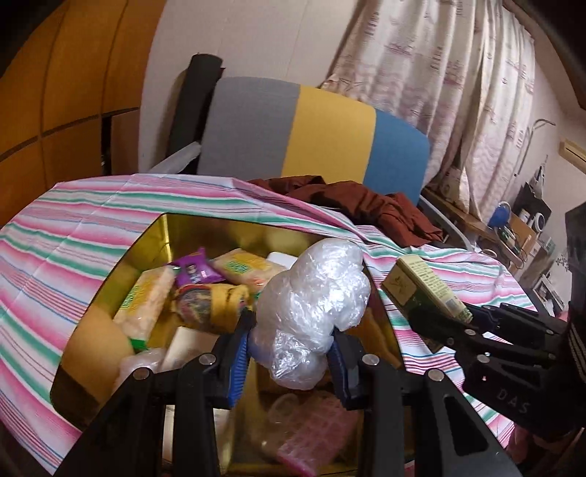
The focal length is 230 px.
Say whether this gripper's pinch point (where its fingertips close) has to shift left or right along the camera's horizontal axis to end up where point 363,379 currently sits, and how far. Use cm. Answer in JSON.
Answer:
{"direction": "right", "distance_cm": 2.8}

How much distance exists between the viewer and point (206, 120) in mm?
811

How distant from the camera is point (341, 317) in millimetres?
89

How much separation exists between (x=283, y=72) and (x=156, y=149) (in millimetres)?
854

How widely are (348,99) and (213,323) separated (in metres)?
1.110

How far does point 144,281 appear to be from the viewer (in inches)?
8.02

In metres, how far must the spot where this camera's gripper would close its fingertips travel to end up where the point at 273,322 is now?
0.045

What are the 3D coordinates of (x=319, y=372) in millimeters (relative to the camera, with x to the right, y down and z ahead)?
(14, 51, 89)

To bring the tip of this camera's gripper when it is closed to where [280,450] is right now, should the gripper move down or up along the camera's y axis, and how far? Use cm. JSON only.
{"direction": "down", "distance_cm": 9.3}

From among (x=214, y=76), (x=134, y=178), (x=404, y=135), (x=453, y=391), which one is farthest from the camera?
(x=404, y=135)

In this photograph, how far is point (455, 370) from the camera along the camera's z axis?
212mm

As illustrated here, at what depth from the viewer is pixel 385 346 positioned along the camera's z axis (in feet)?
0.616

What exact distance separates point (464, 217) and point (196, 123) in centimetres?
153.7

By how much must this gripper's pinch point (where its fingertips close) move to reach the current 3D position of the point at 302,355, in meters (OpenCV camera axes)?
(0.006, 0.004, -0.048)

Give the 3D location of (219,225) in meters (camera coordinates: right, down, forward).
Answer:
(-0.092, -0.041, 0.291)

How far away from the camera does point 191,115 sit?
2.767ft

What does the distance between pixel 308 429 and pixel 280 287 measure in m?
0.111

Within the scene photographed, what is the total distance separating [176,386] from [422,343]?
0.948 ft

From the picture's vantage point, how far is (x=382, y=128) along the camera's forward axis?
889 mm

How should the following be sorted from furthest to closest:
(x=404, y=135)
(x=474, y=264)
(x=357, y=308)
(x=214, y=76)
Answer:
(x=404, y=135), (x=214, y=76), (x=474, y=264), (x=357, y=308)

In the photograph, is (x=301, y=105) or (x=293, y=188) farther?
(x=301, y=105)

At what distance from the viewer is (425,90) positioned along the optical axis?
833 mm

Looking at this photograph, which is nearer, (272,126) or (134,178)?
(134,178)

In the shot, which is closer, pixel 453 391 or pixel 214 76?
pixel 453 391

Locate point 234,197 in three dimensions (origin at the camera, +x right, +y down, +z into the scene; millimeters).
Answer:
(-103, -114, 419)

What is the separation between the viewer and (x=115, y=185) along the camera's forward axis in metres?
0.401

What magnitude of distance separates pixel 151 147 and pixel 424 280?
1.478 meters
